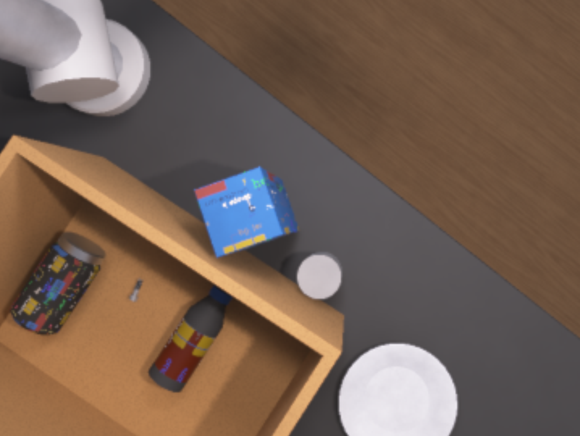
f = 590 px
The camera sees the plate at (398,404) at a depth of 0.796 meters.
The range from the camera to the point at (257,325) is 0.816 meters.
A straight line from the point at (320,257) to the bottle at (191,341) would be 0.198 meters long.
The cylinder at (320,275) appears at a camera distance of 0.741 meters.
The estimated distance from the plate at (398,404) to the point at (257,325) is 0.216 meters.
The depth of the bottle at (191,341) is 0.773 meters.
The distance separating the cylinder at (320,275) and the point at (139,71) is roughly 0.366 meters.
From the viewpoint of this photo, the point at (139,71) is 0.802 meters away.
